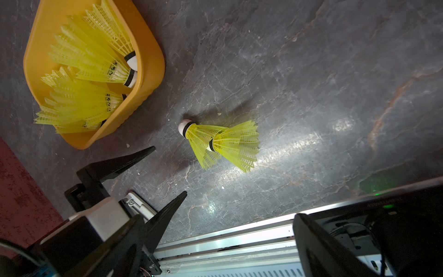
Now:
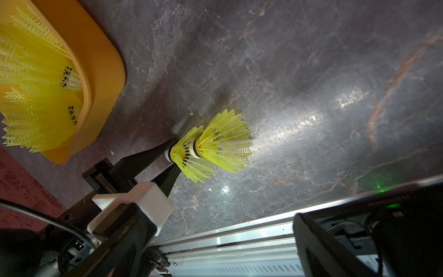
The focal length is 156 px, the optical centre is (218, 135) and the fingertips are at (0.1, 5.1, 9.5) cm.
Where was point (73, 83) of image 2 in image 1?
[118, 73]
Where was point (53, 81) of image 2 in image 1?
[104, 68]
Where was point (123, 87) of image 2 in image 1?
[159, 84]
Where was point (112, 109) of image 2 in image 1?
[142, 103]
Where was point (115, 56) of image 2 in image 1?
[161, 55]
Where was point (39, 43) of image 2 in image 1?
[100, 36]
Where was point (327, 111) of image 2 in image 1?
[338, 122]
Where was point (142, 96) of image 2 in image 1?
[175, 94]
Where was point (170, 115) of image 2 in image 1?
[198, 114]
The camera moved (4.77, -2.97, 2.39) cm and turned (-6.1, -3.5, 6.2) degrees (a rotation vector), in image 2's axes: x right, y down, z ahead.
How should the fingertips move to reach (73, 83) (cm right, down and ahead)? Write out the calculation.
Match in image 1: (118, 73)
Lens distortion: small
Corrected for the turn = (118, 73) rotated by (6.1, 3.5, -6.2) degrees = (120, 67)
Disparity in x = 120 - 73 = 47 px
Pixels from centre = 120 - 218 = -98 px
Depth = (focal length * move right - pixels from centre * move ahead) / disparity = (156 * 4.77 - (-98) * 2.39) / 47 = (744.12 - (-234.22)) / 47 = 978.34 / 47 = 20.8 cm
Right of the camera: about -19.4 cm
Down from the camera: about -6.5 cm
From the fingertips = (right, down, depth) - fingertips = (-19.4, -6.5, 20.8) - (0.1, 5.1, 9.5) = (-19.5, -11.6, 11.3) cm
Between the fingers? no
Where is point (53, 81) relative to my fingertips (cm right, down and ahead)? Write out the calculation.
Match in image 1: (104, 68)
Lens distortion: small
Corrected for the turn = (104, 68) rotated by (6.1, 3.5, -6.2) degrees = (106, 63)
Disparity in x = 106 - 53 = 53 px
Pixels from centre = 106 - 218 = -112 px
Depth = (focal length * move right - pixels from centre * move ahead) / disparity = (156 * 4.77 - (-112) * 2.39) / 53 = (744.12 - (-267.68)) / 53 = 1011.8 / 53 = 19.1 cm
Right of the camera: about -20.3 cm
Down from the camera: about -6.2 cm
From the fingertips = (right, down, depth) - fingertips = (-20.3, -6.2, 19.1) - (0.1, 5.1, 9.5) = (-20.4, -11.3, 9.6) cm
Between the fingers? no
